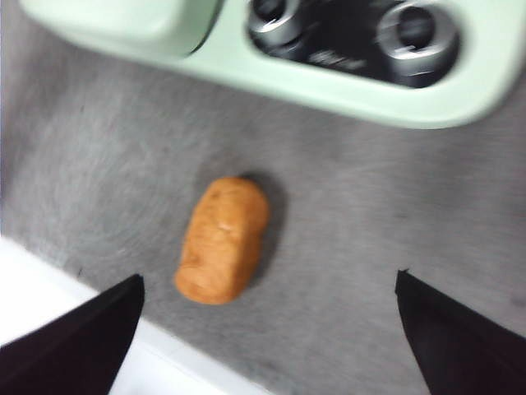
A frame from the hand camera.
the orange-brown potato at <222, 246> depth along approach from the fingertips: 11.5 cm
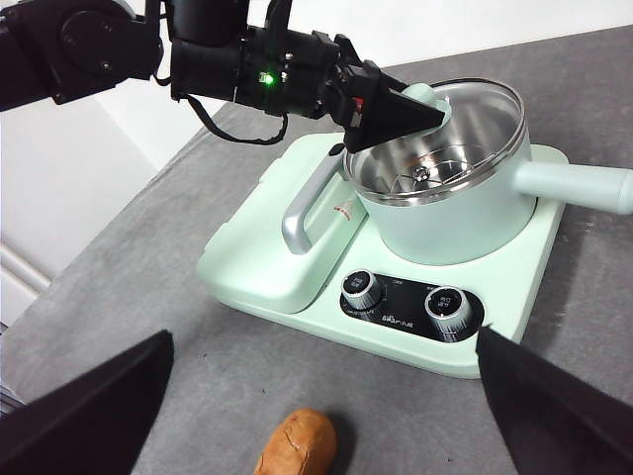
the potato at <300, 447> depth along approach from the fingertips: 16.5 cm
